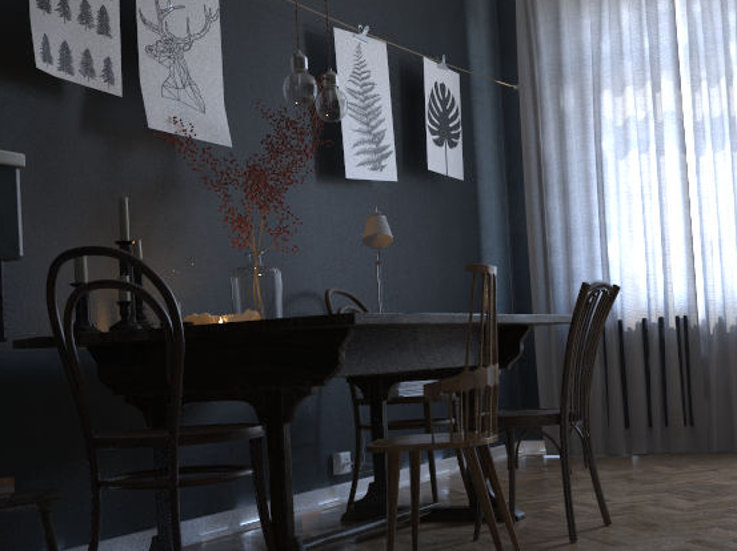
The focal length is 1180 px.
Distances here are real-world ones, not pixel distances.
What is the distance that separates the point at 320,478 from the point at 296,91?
6.11 feet

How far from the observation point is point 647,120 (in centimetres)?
636

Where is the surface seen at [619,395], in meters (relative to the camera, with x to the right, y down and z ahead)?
(1.37, 0.66, 6.35)

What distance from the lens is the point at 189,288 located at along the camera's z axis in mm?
4363

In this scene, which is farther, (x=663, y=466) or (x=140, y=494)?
(x=663, y=466)

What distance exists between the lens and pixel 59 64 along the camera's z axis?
148 inches

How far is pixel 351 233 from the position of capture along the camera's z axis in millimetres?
5371

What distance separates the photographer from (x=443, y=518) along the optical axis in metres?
4.29

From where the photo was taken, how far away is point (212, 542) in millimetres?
4191

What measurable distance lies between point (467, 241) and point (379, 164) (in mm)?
1129

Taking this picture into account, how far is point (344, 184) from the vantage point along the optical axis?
5354mm

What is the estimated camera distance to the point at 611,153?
6465mm

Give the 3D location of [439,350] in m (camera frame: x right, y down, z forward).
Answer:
(0.23, 0.24, 3.82)

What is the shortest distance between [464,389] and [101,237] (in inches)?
58.4

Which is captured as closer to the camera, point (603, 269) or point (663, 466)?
point (663, 466)

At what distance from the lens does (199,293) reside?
4406mm

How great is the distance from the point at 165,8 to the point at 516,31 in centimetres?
316

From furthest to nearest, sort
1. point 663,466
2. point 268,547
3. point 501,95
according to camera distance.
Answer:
1. point 501,95
2. point 663,466
3. point 268,547

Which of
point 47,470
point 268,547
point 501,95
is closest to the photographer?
point 268,547

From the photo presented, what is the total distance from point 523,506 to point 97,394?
5.48ft

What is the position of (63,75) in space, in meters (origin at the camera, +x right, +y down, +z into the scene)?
(-0.93, -0.62, 3.78)

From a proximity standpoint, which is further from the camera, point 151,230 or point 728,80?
point 728,80

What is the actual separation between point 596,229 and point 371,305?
1664 mm
